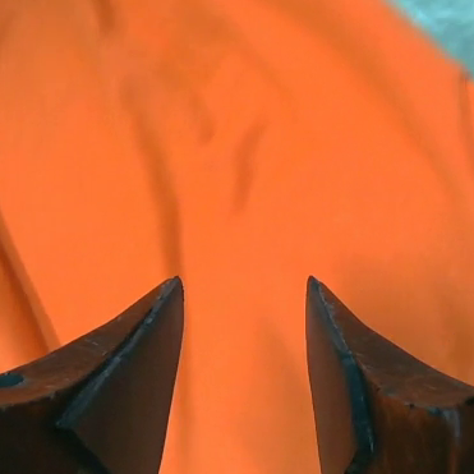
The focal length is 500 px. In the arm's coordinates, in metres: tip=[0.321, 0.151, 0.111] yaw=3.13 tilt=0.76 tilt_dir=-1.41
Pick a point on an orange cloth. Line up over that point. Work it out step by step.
Orange cloth: at (92, 111)
Spot straight below the gripper: (284, 241)
Offset right in the picture: about -0.098 m
Offset up in the picture: about 0.064 m
Picture right, in the arm's axes = (cos(yaw), sin(yaw)) = (cos(3.13), sin(3.13)) = (-1.000, 0.012)
Picture up, in the arm's axes = (-sin(yaw), cos(yaw)) = (-0.012, -1.000)
Move = offset right * picture right + offset up * picture up = -0.098 * (-1.000, 0.012) + 0.064 * (-0.012, -1.000) = (0.097, -0.065) m
Target = tip + move = (0.321, 0.151) + (0.097, -0.065) = (0.418, 0.086) m
Distance to move = sqrt(0.097^2 + (-0.065)^2) = 0.117 m
Lined up before the move (within 0.02 m)? 0.117 >= 0.02, so no
